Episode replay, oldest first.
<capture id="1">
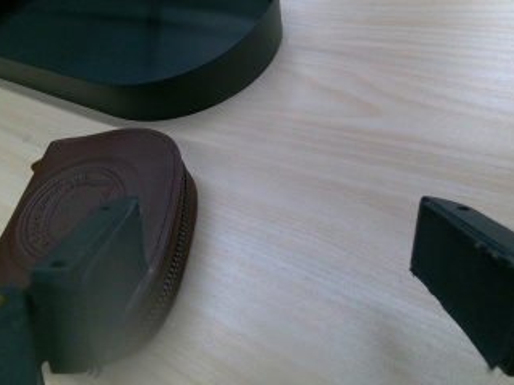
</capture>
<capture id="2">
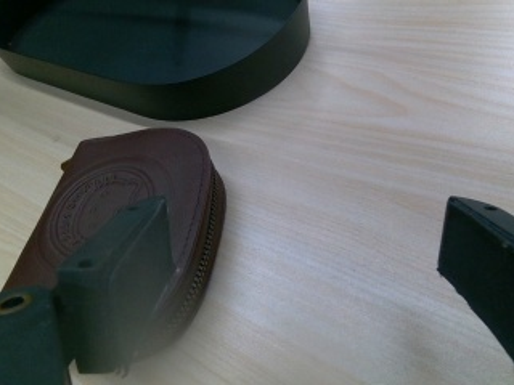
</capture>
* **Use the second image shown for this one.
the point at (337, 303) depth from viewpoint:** 14.0 cm
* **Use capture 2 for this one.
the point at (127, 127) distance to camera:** 23.0 cm
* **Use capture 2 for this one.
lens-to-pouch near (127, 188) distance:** 16.4 cm
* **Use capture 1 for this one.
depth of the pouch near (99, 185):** 15.9 cm
